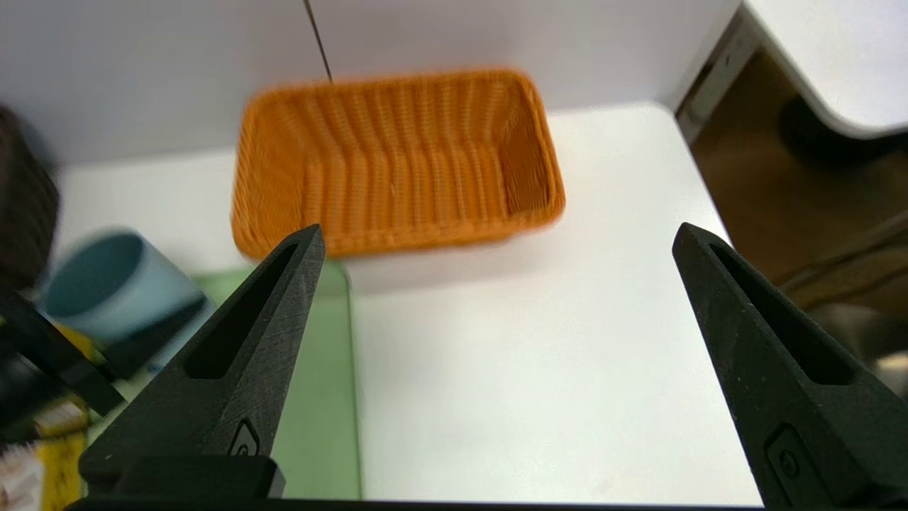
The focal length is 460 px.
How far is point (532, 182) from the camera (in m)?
0.460
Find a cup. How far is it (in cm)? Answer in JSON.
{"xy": [115, 277], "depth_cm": 35.2}
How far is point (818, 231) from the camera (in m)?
1.379
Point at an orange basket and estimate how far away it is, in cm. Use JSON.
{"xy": [401, 160], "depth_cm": 53.6}
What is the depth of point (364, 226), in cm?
49.3
